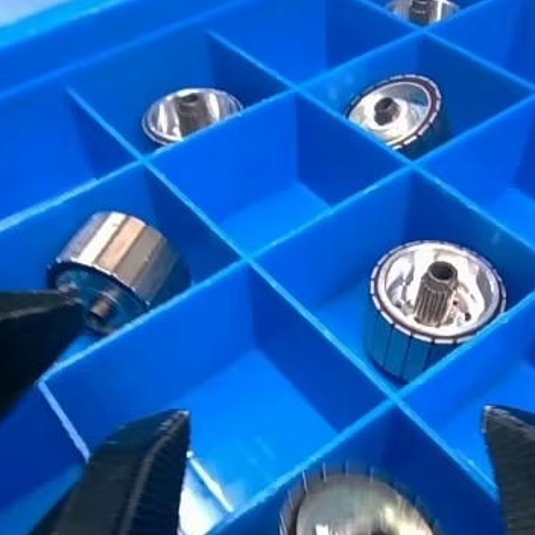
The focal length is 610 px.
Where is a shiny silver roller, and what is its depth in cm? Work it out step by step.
Pixel: (436, 292)
Edges: (363, 342), (483, 258)
Apparent size = sqrt((483 - 363)^2 + (342 - 258)^2) = 146 px
True size: about 3.8 cm
Distance = focal length * true size / apparent size = 610 * 3.8 / 146 = 15.9 cm
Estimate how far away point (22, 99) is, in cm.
18.1
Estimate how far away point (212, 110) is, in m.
0.205
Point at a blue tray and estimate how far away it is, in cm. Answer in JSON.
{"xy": [281, 204], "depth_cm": 20.7}
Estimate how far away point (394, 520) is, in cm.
10.3
